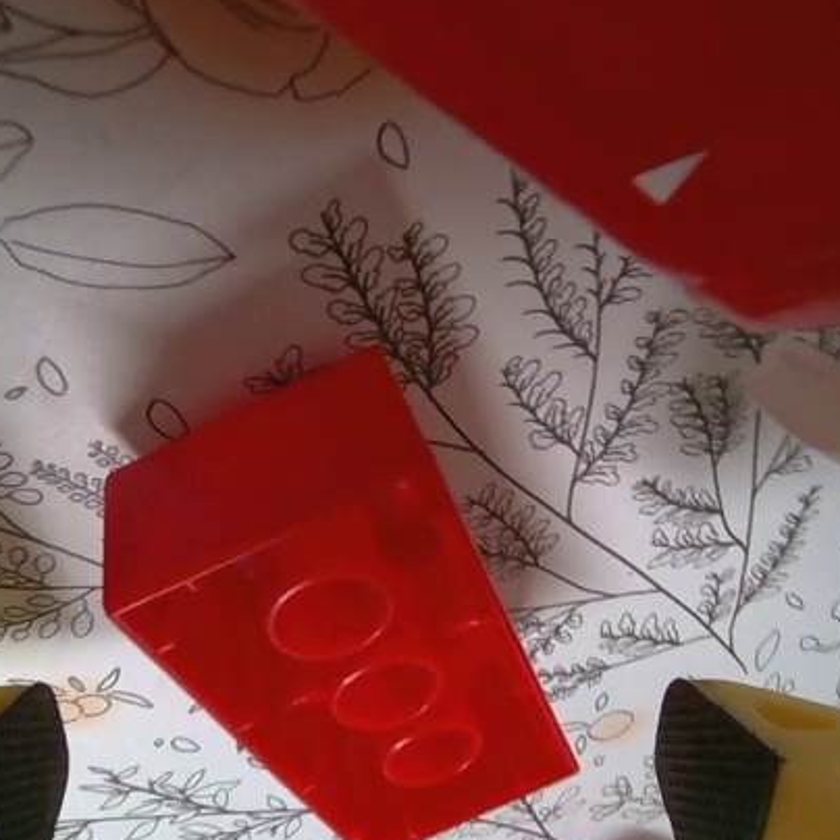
(1) To point my fingers straight at the red brick, up or down in my image?
Solution: up
